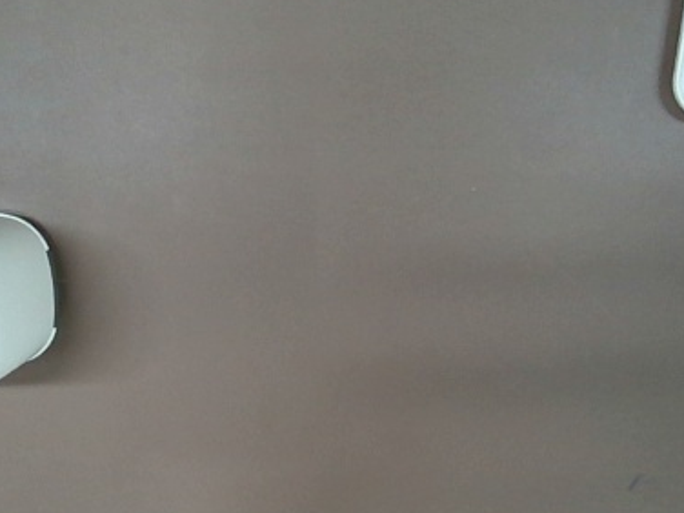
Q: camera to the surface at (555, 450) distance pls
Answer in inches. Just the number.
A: 26.2
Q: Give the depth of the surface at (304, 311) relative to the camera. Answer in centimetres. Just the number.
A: 63.4
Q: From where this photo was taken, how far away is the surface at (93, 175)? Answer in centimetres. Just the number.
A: 60.7
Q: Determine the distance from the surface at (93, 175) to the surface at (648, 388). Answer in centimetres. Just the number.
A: 53.3
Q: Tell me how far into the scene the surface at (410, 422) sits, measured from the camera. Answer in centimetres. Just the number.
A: 65.3
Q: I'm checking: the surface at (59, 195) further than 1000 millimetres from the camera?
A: no
